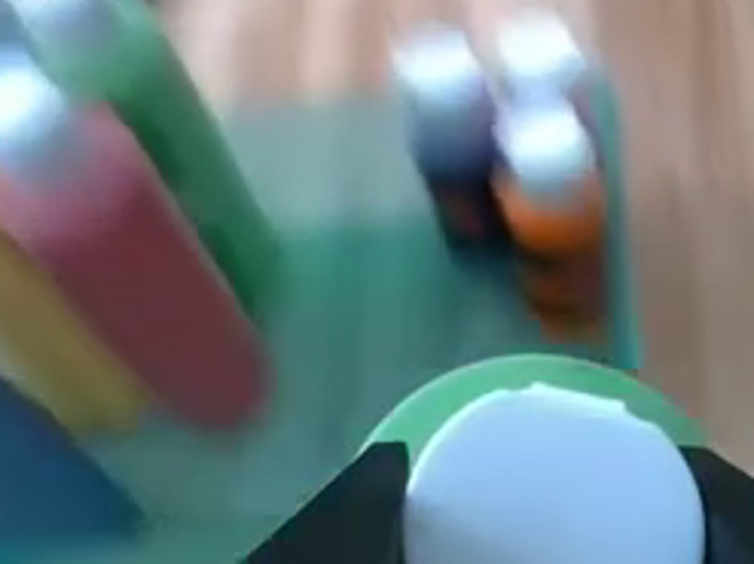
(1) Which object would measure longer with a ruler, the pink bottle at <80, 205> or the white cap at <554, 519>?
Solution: pink bottle
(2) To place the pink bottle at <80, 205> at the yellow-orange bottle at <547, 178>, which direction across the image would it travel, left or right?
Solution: right
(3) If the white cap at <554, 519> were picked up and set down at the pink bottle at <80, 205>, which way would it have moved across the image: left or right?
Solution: left
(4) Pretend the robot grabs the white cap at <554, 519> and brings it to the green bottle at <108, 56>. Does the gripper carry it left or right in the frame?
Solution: left
